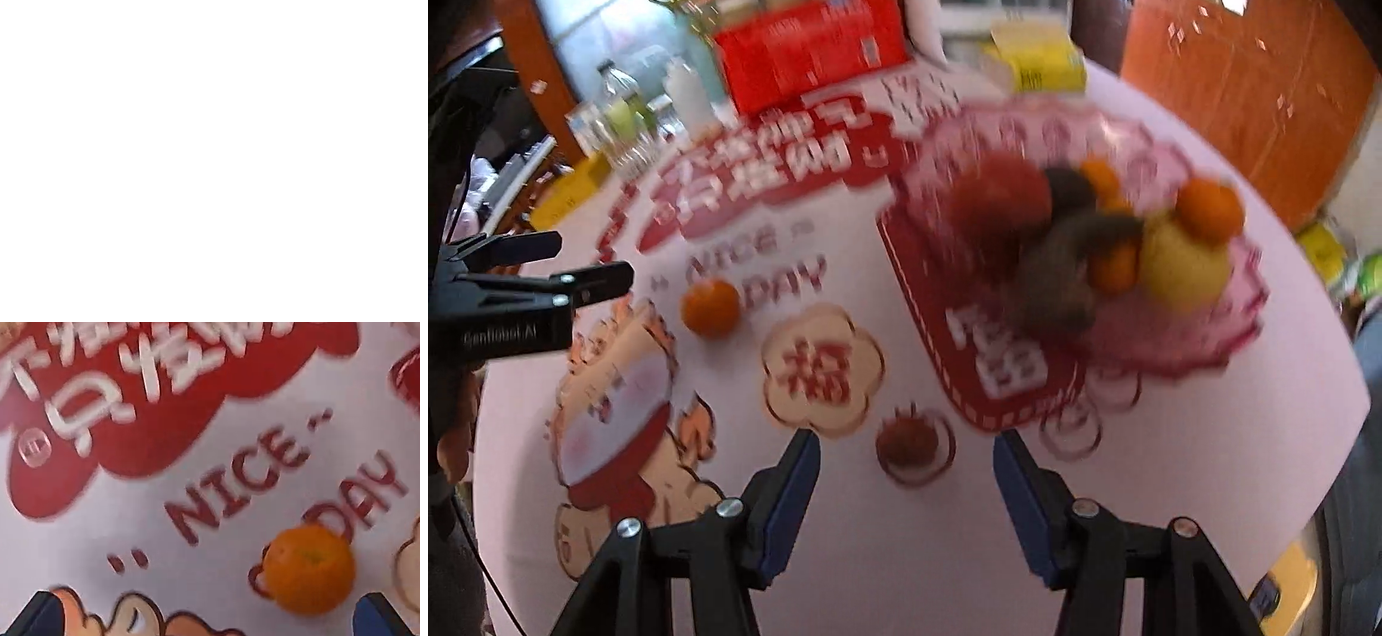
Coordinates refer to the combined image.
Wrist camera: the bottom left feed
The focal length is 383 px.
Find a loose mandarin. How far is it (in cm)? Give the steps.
Position in the image: (309, 569)
Edges: (284, 609), (332, 528)
Size in pixels = √((332 - 284)² + (609 - 528)²) = 94 px
Actual size ≈ 4.4 cm
Depth = focal length × actual size / size in pixels = 383 × 4.4 / 94 = 17.9 cm
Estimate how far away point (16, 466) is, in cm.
26.1
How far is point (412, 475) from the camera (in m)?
0.211
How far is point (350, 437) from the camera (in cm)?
22.9
